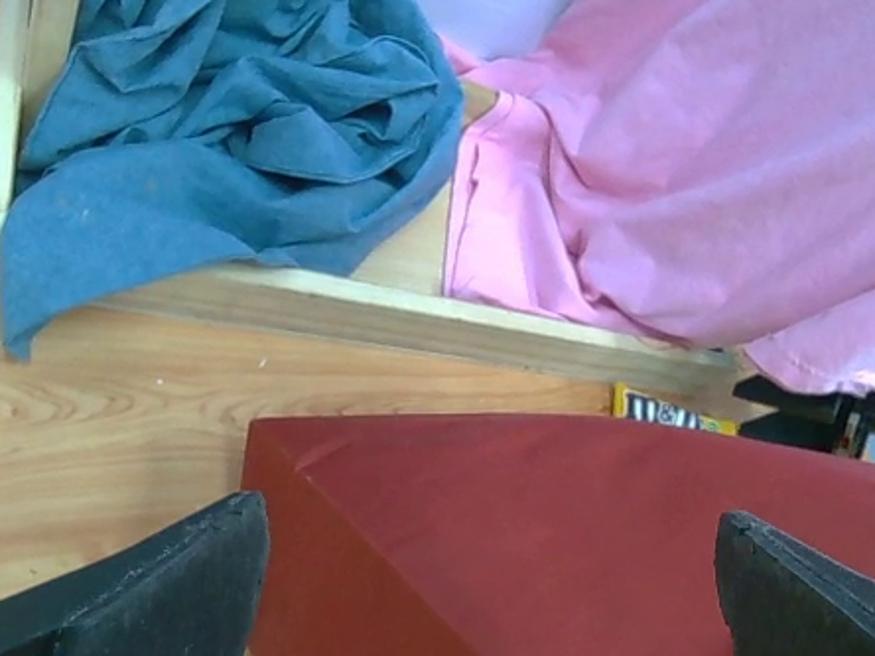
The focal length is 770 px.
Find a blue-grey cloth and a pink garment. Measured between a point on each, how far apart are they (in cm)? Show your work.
Blue-grey cloth: at (253, 103), depth ≈ 45.8 cm
Pink garment: at (822, 156), depth ≈ 50.5 cm
Gap in the image plane ≈ 36.2 cm
Depth gap = 50.5 − 45.8 = 4.7 cm
Straight-line distance = √(gap in the image plane² + depth gap²) = √(36.2² + 4.7²) = 36.5 cm
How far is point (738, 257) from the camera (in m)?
0.572
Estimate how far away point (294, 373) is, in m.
0.489
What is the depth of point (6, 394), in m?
0.389
